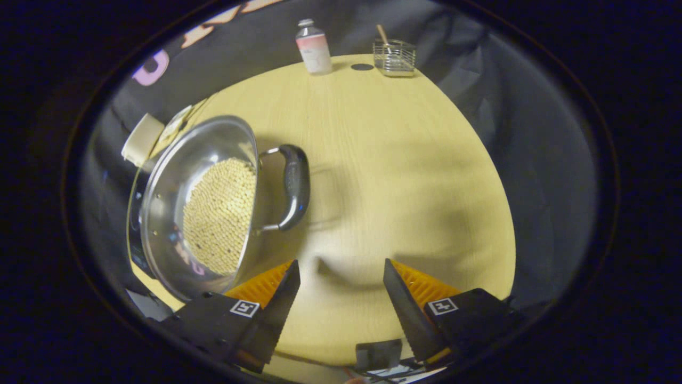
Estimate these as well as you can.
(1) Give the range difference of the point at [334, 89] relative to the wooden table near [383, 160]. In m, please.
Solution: 0.069 m
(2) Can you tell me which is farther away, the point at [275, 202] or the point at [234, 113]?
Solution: The point at [234, 113]
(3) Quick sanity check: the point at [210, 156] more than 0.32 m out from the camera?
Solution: Nope
